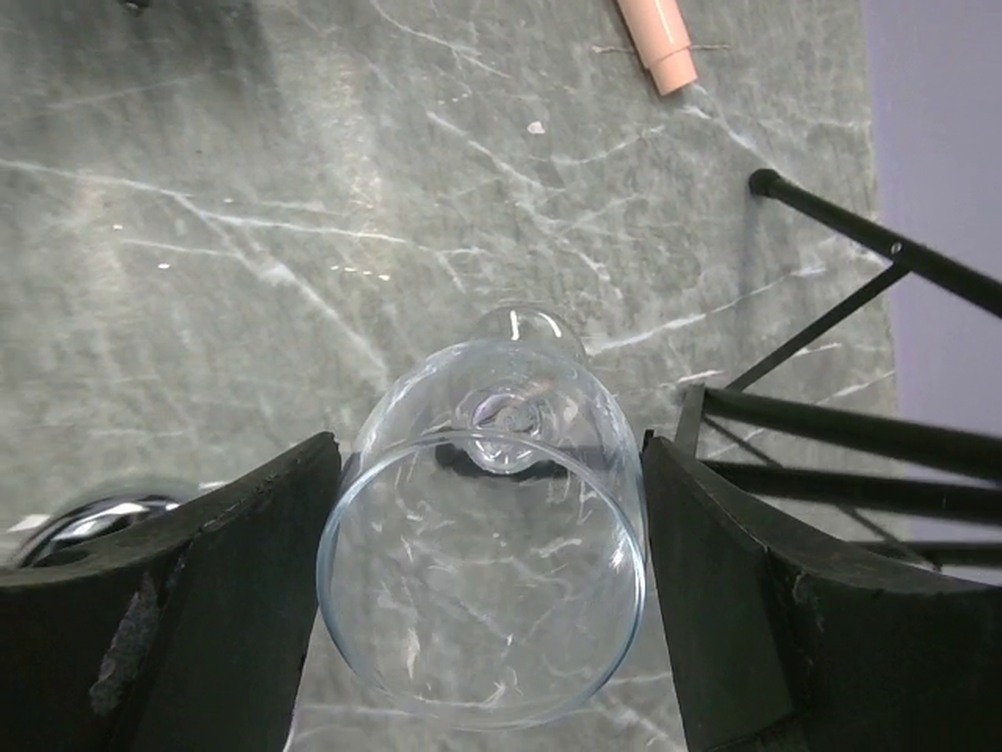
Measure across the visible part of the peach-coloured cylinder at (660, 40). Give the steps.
True size ~ 3.1 cm
Edge pixels: (638, 49), (686, 31)
Size in pixels = sqrt((686 - 638)**2 + (49 - 31)**2) = 51 px
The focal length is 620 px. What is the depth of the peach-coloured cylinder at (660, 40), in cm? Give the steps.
Distance from the camera = focal length * true size / size in pixels = 620 * 3.1 / 51 = 37.7 cm
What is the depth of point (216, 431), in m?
0.35
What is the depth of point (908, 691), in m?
0.05
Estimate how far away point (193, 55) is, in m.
0.33
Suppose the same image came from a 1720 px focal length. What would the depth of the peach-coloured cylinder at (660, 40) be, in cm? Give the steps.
Distance from the camera = focal length * true size / size in pixels = 1720 * 3.1 / 51 = 104.5 cm
